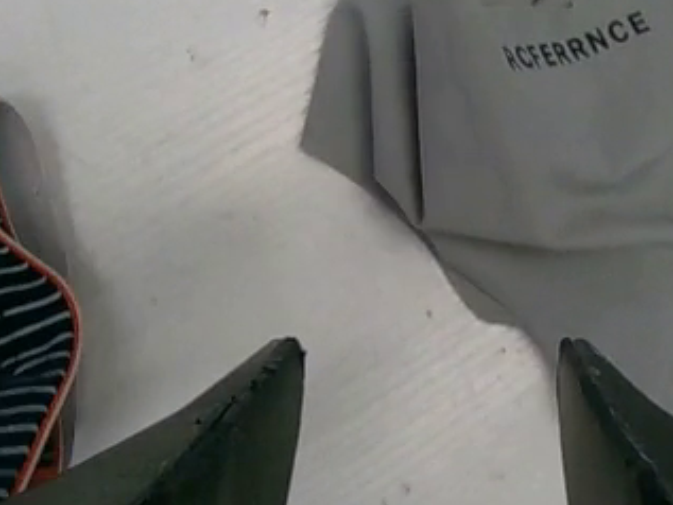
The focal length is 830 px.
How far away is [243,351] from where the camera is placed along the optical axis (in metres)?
0.252

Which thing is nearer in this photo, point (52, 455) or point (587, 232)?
point (52, 455)

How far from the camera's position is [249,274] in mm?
251

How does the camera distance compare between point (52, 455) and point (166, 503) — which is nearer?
point (166, 503)

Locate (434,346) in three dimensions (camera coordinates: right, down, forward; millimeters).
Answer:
(31, 30, 261)

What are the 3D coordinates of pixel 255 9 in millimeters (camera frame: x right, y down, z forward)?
(-23, -72, 247)

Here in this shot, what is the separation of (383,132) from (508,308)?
0.227ft

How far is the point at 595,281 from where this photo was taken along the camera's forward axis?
26.8cm

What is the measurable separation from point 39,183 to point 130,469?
0.163 m

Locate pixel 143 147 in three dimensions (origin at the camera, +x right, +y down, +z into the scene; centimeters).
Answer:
(-5.3, -3.0, 24.5)

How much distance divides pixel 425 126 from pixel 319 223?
1.76 inches

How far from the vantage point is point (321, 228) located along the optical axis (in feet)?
0.832

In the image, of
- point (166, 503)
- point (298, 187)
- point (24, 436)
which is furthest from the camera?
point (298, 187)

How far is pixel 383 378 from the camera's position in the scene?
0.259 m

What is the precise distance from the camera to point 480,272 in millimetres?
261

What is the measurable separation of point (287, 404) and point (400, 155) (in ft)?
0.444

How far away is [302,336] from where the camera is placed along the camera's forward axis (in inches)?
10.02

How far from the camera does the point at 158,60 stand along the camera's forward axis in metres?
0.244

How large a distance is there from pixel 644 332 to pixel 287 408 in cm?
17.7

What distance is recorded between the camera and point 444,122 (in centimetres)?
25.7

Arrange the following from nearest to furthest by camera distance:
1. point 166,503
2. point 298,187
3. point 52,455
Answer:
point 166,503, point 52,455, point 298,187

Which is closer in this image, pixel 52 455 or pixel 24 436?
pixel 24 436

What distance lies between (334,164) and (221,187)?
0.033 m
